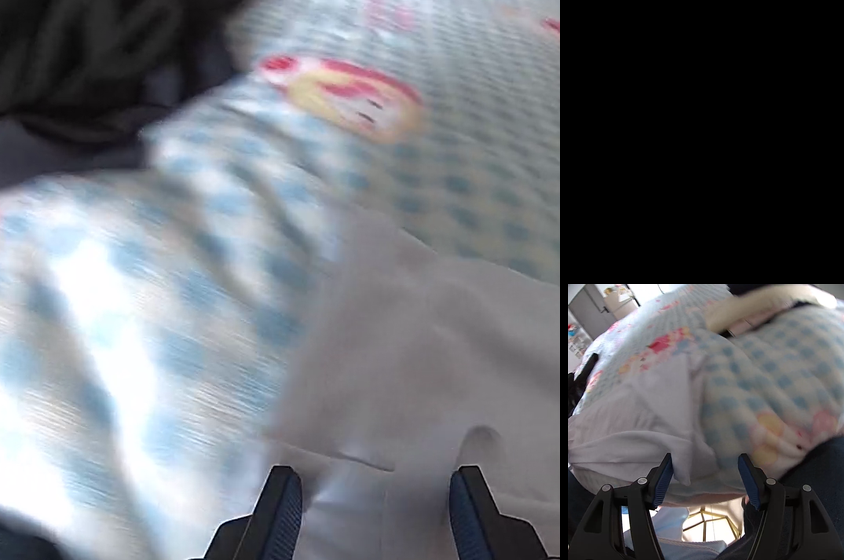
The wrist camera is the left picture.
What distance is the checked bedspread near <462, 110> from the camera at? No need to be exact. 346 mm
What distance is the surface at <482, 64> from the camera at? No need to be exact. 443 mm
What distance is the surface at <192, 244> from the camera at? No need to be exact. 193 mm
